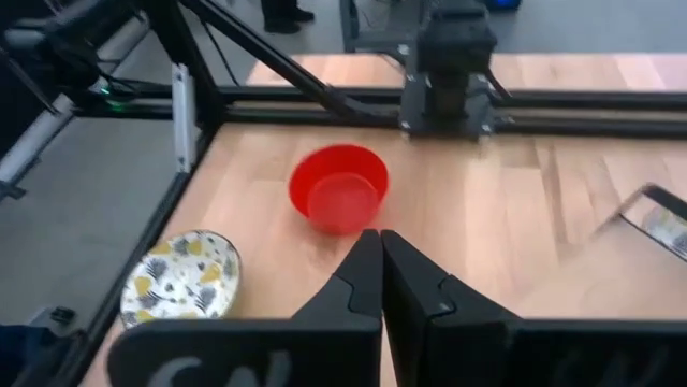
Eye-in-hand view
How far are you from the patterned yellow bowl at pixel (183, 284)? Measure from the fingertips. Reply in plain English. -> Measured from the fingertips, the patterned yellow bowl at pixel (183, 284) is 35.3 cm away.
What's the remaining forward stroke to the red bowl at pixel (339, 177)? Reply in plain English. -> In the pointing direction, the distance still to close between the jaws and the red bowl at pixel (339, 177) is 35.6 cm.
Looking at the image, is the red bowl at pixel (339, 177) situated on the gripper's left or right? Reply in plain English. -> To reach the red bowl at pixel (339, 177), the hand has to go left.
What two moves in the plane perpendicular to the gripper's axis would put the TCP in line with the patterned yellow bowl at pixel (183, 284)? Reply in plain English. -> In the tool frame, pointing the fingers straight at the patterned yellow bowl at pixel (183, 284) calls for a shift of 19.3 cm to the left and 17.8 cm down.
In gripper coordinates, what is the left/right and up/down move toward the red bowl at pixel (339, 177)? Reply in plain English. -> To line the gripper up with the red bowl at pixel (339, 177) in its own frame, it should move 1.7 cm to the left and 9.1 cm down.
